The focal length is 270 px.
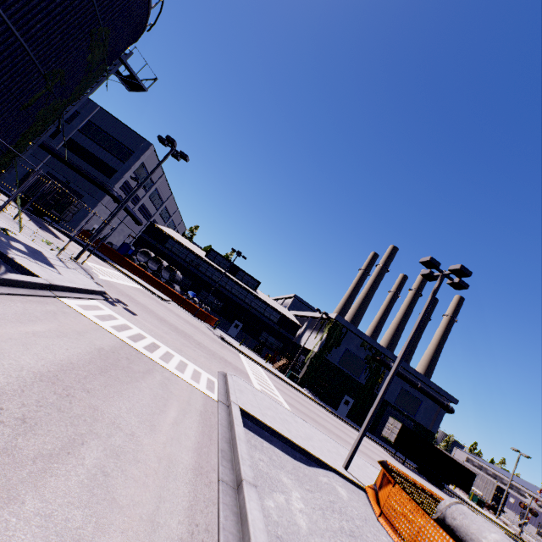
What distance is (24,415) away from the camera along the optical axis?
3.83 m

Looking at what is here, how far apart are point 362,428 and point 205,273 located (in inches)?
1435

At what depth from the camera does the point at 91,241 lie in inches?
681

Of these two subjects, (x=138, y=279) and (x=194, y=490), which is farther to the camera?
(x=138, y=279)

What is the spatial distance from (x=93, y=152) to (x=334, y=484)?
4129 cm

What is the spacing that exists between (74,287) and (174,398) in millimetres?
6536

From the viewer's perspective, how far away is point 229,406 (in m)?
9.47

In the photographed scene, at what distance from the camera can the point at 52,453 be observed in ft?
11.6

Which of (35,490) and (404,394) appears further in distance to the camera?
(404,394)

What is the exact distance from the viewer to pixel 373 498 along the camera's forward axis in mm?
9375

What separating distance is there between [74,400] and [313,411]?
74.4 ft

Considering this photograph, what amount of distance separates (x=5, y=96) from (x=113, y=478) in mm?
12734

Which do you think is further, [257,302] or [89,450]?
[257,302]

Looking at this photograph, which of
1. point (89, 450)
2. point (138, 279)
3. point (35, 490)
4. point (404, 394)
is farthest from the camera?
point (404, 394)

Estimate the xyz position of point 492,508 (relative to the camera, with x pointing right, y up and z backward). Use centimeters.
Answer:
(3335, -3577, -4081)

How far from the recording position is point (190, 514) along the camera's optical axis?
4.06m

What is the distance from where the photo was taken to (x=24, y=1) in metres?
8.20

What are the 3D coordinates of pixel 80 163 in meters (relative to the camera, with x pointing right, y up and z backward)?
(-23.57, 13.39, -33.59)

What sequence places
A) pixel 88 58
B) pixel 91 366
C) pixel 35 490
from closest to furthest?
pixel 35 490
pixel 91 366
pixel 88 58

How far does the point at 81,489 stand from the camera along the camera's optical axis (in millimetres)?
3334

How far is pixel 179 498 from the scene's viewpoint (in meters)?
4.22

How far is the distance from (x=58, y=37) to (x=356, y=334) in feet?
123

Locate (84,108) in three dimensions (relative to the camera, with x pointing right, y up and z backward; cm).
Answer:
(-2379, 2066, -3453)
